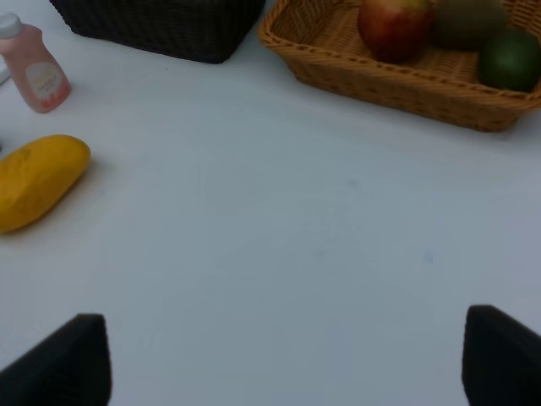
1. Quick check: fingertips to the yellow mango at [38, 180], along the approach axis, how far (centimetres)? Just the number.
32.6
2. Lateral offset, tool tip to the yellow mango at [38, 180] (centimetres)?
left 20.6
